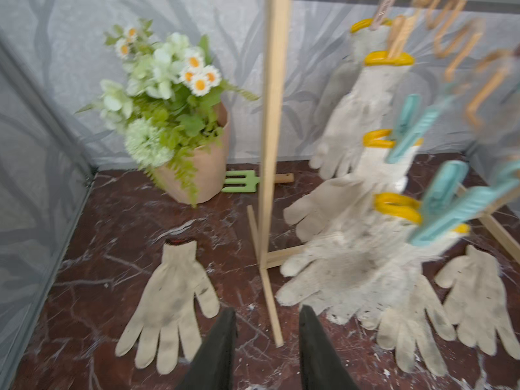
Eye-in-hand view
Question: Could you work out how far sideways the hand must move to line up with the rack post near <268, 134>? Tell me briefly.
Answer: 0.002 m right, more or less.

Question: Along the gripper's forward direction, how far do the fingertips have left to the rack post near <268, 134>? Tell me briefly.
Answer: Something like 0.144 m.

